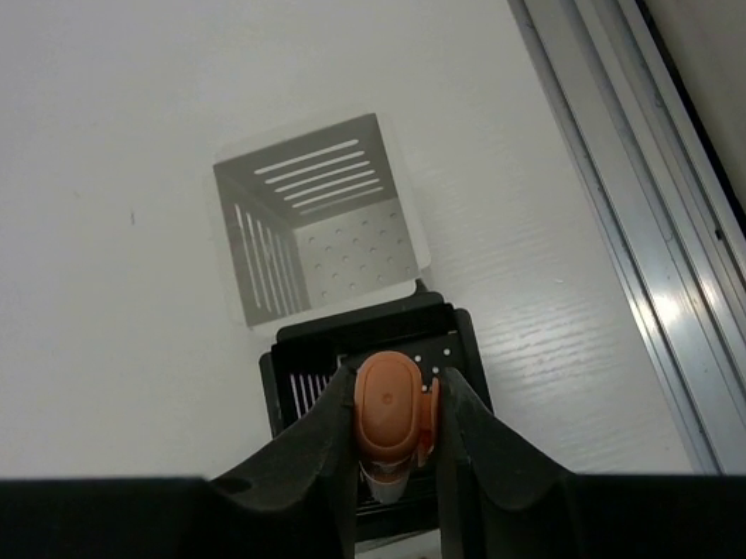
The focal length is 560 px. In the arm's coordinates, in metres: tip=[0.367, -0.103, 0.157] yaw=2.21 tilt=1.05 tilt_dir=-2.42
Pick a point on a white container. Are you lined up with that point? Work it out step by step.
White container: at (324, 233)
Spot straight below the gripper: (398, 381)
Offset right in the image ≈ -0.071 m
Offset up in the image ≈ 0.095 m
Image right, in the arm's axes = (cos(yaw), sin(yaw)) = (cos(2.21), sin(2.21)) = (-0.597, 0.803)
Image up, in the arm's axes = (-sin(yaw), cos(yaw)) = (-0.803, -0.597)
Move = offset right × image right + offset up × image up = -0.071 × (-0.597, 0.803) + 0.095 × (-0.803, -0.597) = (-0.034, -0.114) m
Goal = tip + move = (0.367, -0.103) + (-0.034, -0.114) = (0.333, -0.217) m
Length of the move = √((-0.034)² + (-0.114)²) = 0.119 m
Lined up (within 0.02 m)? 0.119 ≥ 0.02, so no
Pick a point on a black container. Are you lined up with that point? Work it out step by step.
Black container: at (421, 328)
Spot straight below the gripper: (398, 381)
Offset right in the image ≈ -0.004 m
Offset up in the image ≈ 0.025 m
Image right, in the arm's axes = (cos(yaw), sin(yaw)) = (cos(2.21), sin(2.21)) = (-0.597, 0.803)
Image up, in the arm's axes = (-sin(yaw), cos(yaw)) = (-0.803, -0.597)
Move = offset right × image right + offset up × image up = -0.004 × (-0.597, 0.803) + 0.025 × (-0.803, -0.597) = (-0.018, -0.018) m
Goal = tip + move = (0.367, -0.103) + (-0.018, -0.018) = (0.349, -0.121) m
Length of the move = √((-0.018)² + (-0.018)²) = 0.025 m
Lined up (within 0.02 m)? 0.025 ≥ 0.02, so no
